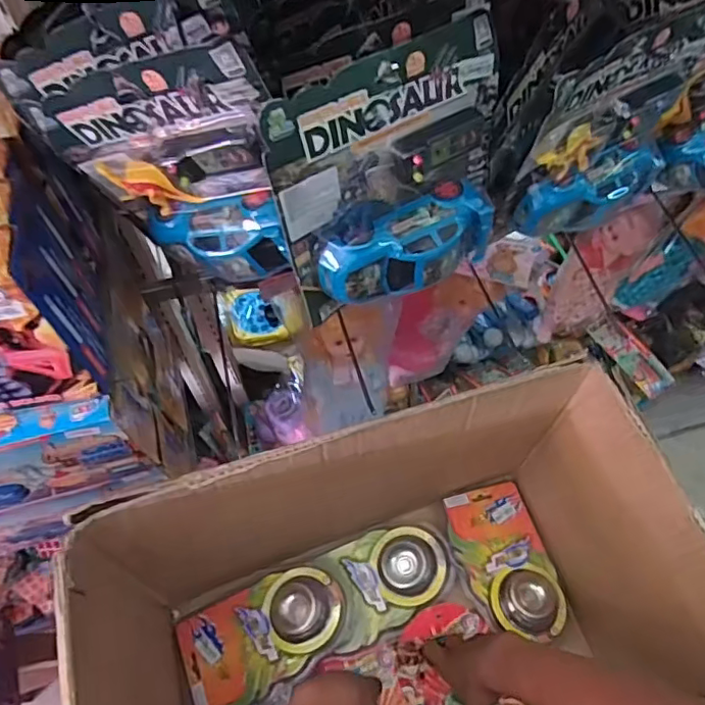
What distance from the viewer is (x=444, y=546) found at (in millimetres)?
677

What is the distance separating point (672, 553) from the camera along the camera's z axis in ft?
1.532

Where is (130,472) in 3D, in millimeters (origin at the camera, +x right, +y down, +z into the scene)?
(-273, 148, 718)

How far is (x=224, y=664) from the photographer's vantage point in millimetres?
622

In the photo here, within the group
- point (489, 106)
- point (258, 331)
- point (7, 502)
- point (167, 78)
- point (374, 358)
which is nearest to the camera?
point (167, 78)

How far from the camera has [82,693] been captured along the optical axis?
38.3 centimetres

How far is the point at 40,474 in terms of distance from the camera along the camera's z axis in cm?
66.8

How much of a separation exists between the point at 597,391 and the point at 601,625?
0.957 feet

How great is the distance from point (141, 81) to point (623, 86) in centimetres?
39.3

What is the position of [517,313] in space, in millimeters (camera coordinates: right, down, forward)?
(404, -94, 1418)

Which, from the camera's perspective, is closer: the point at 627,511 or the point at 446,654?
the point at 627,511

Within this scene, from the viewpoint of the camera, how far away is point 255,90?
0.398 meters

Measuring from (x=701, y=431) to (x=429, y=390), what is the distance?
0.714 meters

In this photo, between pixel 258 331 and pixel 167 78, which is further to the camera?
pixel 258 331

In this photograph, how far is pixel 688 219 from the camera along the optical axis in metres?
0.995

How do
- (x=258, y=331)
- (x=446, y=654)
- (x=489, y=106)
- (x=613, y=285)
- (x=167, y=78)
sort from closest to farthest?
(x=167, y=78), (x=489, y=106), (x=446, y=654), (x=613, y=285), (x=258, y=331)

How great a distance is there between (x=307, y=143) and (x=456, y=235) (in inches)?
6.07

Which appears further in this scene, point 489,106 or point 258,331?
point 258,331

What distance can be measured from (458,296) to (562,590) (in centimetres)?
46.5

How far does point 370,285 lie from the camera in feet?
1.654

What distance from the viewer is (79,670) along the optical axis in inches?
15.33

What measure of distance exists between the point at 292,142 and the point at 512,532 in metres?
0.518

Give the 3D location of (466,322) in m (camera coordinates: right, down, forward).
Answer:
(0.195, -0.050, 0.990)
